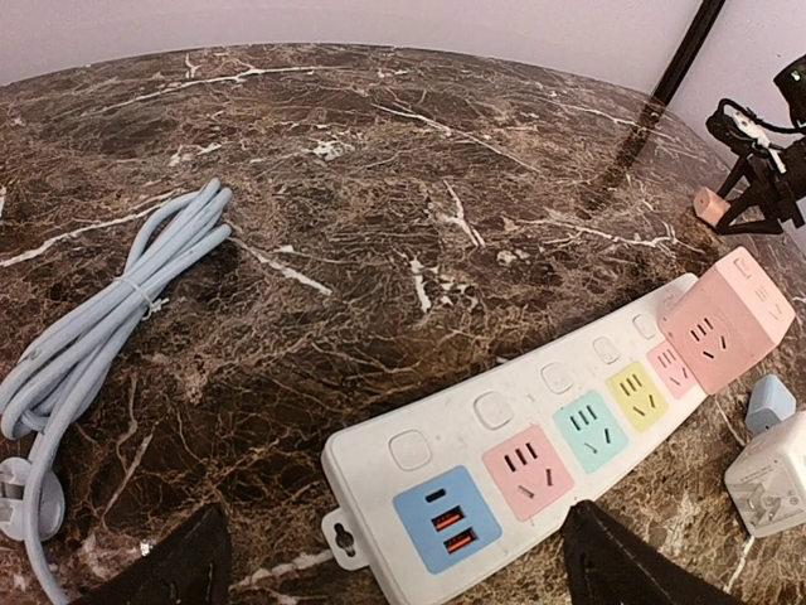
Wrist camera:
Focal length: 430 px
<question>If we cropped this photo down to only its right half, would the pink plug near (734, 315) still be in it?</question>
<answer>Yes.</answer>
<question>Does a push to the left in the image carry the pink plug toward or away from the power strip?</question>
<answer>Toward.</answer>
